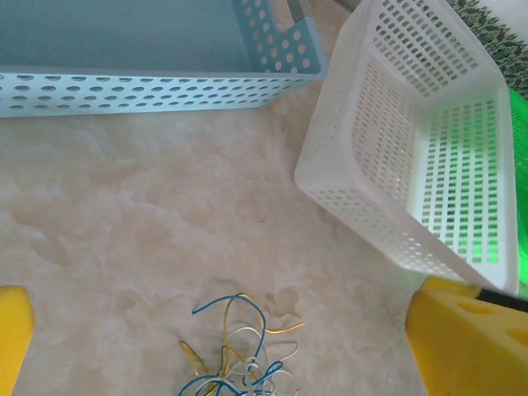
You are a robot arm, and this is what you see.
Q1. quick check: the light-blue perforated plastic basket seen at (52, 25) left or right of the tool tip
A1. It's left for the light-blue perforated plastic basket seen at (52, 25).

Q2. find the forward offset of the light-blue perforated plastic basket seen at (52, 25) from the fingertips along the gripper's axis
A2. 25.0 cm.

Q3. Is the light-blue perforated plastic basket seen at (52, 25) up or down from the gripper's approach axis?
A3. In the gripper's frame, pointing straight at the light-blue perforated plastic basket seen at (52, 25) requires the gripper to move up.

